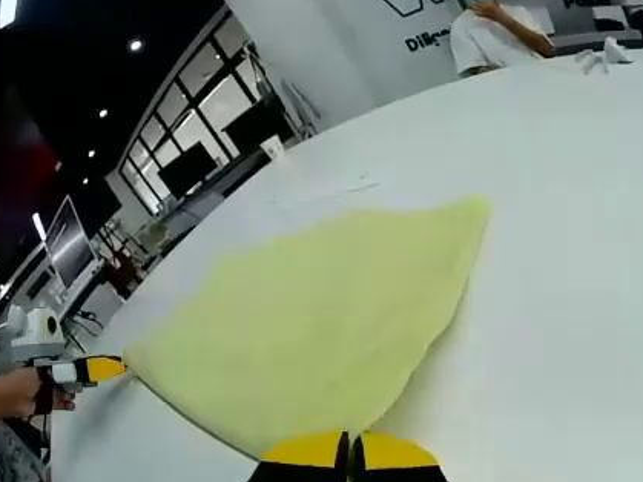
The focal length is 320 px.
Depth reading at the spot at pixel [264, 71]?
2493 mm
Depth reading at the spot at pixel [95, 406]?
341 mm
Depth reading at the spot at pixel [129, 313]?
630 mm
